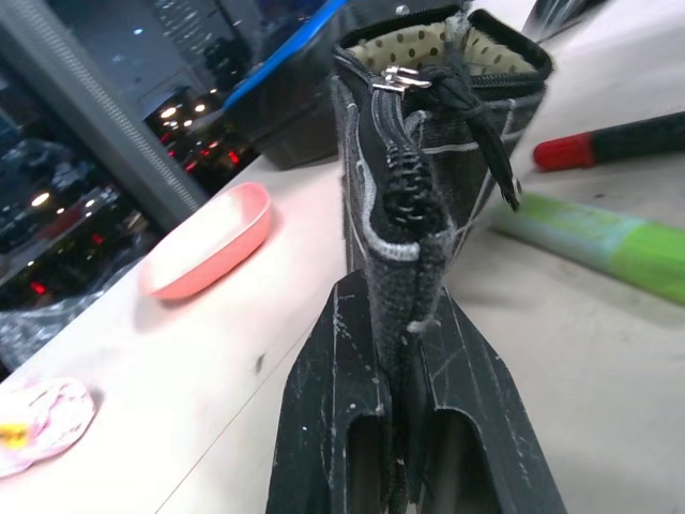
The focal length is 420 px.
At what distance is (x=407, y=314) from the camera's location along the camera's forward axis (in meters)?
0.060

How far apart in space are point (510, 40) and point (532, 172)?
12.1 centimetres

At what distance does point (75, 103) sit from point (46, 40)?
3.58 inches

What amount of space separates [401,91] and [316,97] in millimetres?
349

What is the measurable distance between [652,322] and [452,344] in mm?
123

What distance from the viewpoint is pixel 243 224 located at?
1.428ft

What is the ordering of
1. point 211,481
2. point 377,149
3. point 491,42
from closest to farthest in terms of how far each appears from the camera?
point 377,149 → point 491,42 → point 211,481

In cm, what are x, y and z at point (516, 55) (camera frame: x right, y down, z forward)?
(6.0, -7.2, 14.7)

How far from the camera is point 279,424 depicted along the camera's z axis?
0.197 ft

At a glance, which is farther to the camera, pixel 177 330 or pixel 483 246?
pixel 177 330

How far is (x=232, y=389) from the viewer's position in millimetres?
249

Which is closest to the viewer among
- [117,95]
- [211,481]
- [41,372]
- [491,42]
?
[491,42]

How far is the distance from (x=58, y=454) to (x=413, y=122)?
1.097ft

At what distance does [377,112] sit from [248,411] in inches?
7.52

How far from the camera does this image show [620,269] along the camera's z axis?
16.5 centimetres

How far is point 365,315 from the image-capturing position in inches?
2.81

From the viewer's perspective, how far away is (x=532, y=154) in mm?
250

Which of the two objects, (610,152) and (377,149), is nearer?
(377,149)

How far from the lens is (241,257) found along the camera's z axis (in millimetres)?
378

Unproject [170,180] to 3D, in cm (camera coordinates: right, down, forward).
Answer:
(-32.7, -15.1, 79.7)

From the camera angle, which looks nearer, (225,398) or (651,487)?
(651,487)

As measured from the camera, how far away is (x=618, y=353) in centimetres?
14.6

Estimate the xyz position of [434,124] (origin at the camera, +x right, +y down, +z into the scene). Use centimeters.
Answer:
(2.1, -3.2, 10.1)
